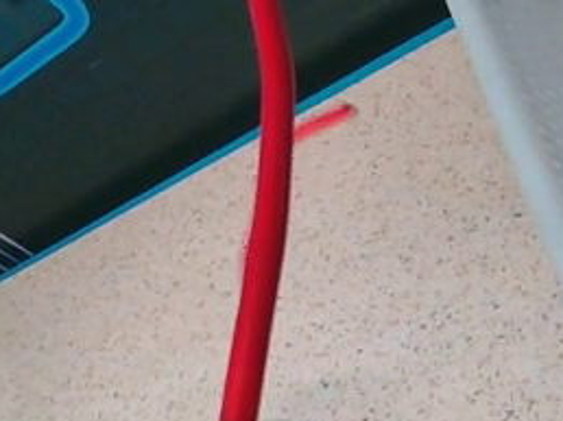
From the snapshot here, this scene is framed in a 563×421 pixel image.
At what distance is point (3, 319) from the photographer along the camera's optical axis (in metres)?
0.741

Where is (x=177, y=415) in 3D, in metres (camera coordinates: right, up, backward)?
(-0.069, -0.135, -0.560)

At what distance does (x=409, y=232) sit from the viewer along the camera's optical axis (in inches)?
20.51

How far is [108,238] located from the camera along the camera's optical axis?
70.5cm

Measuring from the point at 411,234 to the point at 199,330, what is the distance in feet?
0.540

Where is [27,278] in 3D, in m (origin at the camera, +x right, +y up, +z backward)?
(-0.228, -0.061, -0.750)

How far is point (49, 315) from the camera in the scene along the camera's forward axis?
70.1 centimetres

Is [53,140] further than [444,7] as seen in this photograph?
Yes

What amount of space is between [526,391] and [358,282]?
0.128m

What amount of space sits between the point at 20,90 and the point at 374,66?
26.2 centimetres

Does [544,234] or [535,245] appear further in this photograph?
[535,245]

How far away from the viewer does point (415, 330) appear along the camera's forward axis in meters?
0.484

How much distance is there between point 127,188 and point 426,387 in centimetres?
35.1

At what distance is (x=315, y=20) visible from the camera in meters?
0.600

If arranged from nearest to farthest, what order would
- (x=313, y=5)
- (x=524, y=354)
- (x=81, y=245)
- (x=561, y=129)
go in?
(x=561, y=129), (x=524, y=354), (x=313, y=5), (x=81, y=245)

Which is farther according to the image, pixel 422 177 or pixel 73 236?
pixel 73 236

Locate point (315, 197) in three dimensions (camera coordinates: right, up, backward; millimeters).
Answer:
(22, 9, -582)

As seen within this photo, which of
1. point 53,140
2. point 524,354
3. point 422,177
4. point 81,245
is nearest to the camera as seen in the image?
point 524,354

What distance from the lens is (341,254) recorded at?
0.544 meters

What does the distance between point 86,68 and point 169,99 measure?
0.067m

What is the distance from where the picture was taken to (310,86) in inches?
25.36

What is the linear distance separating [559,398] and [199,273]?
0.278m

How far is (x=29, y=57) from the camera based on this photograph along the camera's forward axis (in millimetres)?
605
